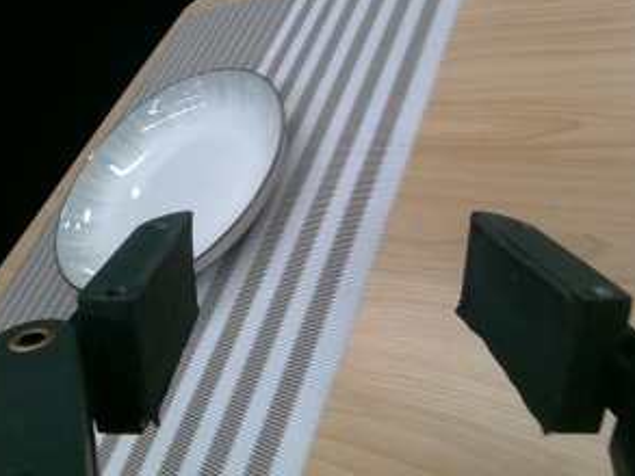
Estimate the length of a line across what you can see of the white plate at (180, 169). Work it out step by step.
Real size ≈ 17.5 cm
Edges: (72, 286), (271, 87)
Size in the image = √((271 - 72)² + (286 - 87)²) = 281 px
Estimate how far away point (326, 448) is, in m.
0.19
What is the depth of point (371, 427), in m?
0.19
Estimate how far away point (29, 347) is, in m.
0.07
